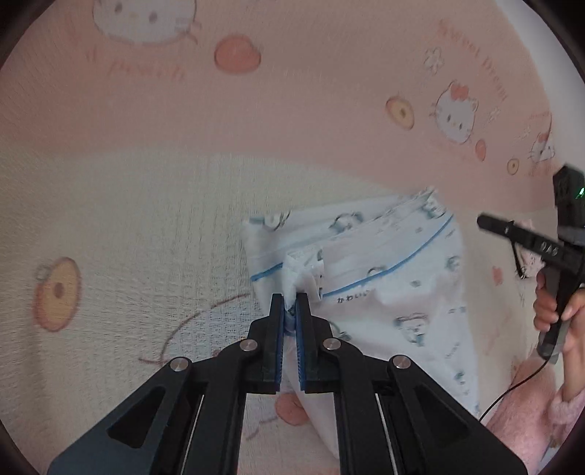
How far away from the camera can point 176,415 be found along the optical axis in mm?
42

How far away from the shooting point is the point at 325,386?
0.062 m

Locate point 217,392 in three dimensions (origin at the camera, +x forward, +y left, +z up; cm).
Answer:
(5.2, 2.1, -4.3)

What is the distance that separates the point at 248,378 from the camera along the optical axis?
0.207 feet

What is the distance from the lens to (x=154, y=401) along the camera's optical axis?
1.90 inches

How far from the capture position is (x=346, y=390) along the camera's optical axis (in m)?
0.053

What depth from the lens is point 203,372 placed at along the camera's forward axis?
6.0 centimetres

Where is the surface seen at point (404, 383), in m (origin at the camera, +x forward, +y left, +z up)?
(0.053, -0.035, -0.043)

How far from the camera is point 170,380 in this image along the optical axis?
54 millimetres

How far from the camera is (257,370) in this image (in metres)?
0.067

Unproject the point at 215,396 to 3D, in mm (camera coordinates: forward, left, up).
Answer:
(50, 21, -43)

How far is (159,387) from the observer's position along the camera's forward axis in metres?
0.051
